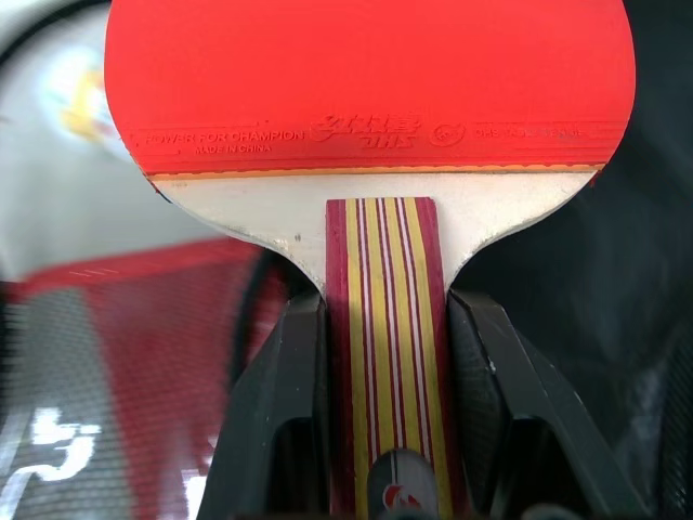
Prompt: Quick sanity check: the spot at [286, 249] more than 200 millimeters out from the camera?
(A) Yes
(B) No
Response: (B) No

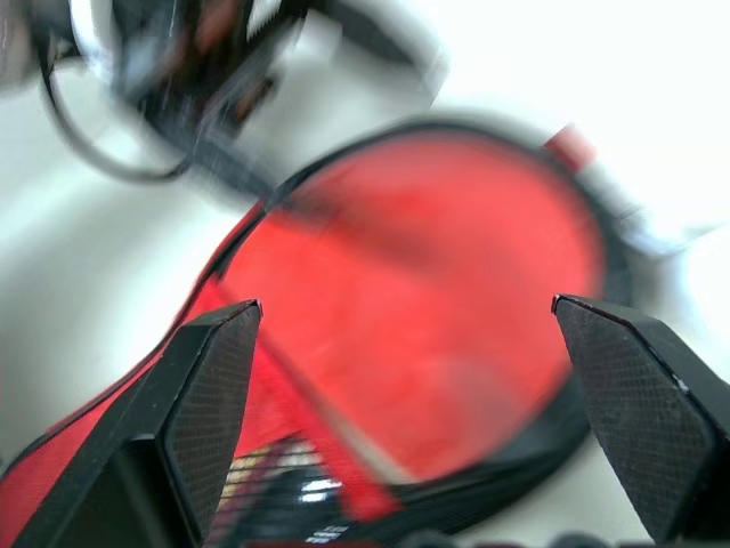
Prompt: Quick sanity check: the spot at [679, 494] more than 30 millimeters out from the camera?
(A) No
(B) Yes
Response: (B) Yes

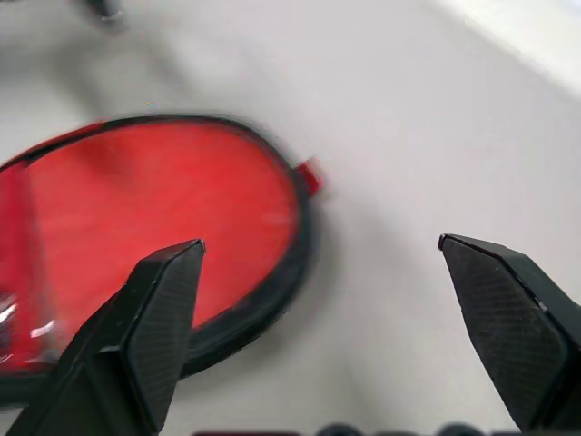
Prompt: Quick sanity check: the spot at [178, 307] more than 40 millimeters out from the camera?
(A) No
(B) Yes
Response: (B) Yes

